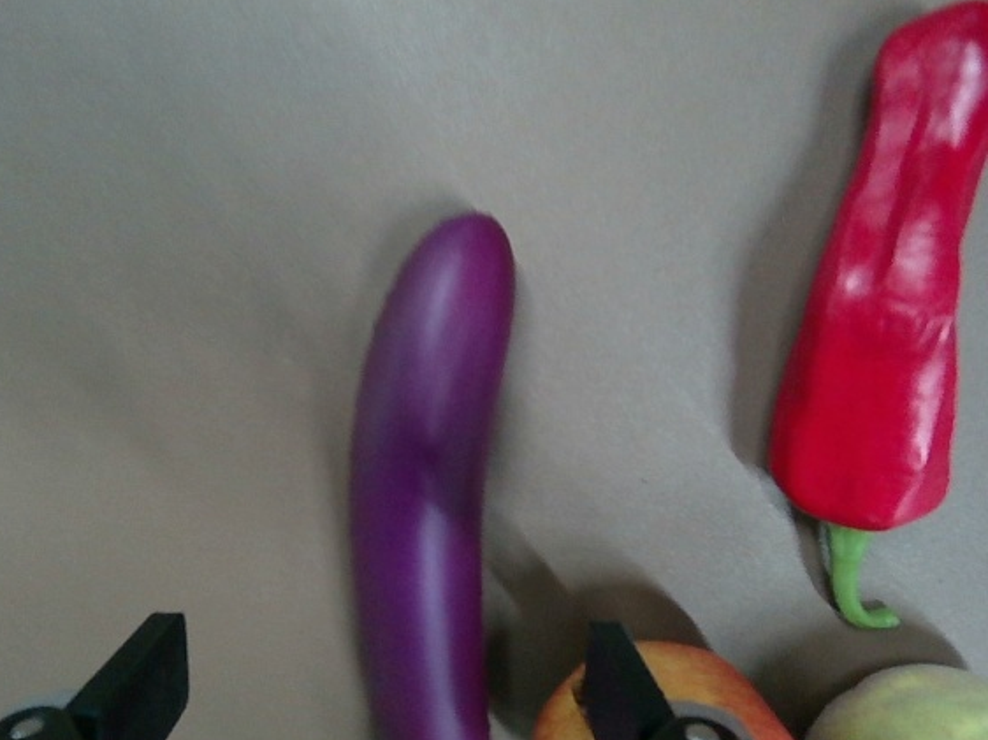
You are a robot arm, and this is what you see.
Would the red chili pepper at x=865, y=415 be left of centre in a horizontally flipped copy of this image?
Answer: yes
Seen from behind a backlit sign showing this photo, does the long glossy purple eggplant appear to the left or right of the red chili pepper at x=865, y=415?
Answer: right
